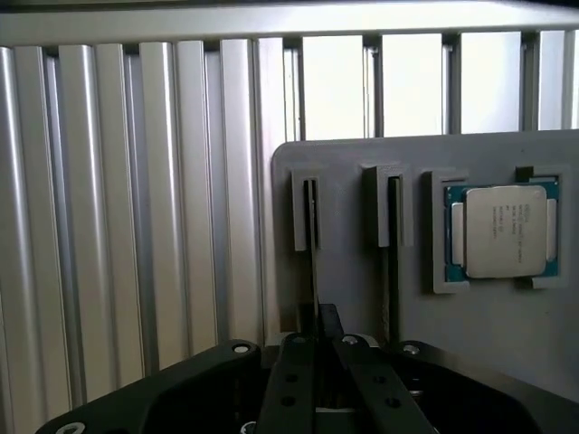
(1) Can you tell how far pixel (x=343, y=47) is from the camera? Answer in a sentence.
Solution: Looking through the camera, pixel (x=343, y=47) is about 6.9 inches away.
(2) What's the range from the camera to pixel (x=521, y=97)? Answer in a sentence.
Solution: Pixel (x=521, y=97) sits 7.1 inches from the camera.
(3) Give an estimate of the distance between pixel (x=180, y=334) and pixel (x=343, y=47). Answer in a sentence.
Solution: The distance of pixel (x=180, y=334) from pixel (x=343, y=47) is about 6.6 inches.
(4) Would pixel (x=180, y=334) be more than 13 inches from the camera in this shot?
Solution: No.
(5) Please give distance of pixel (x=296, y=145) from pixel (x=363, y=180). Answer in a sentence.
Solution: The distance of pixel (x=296, y=145) from pixel (x=363, y=180) is about 1.4 inches.
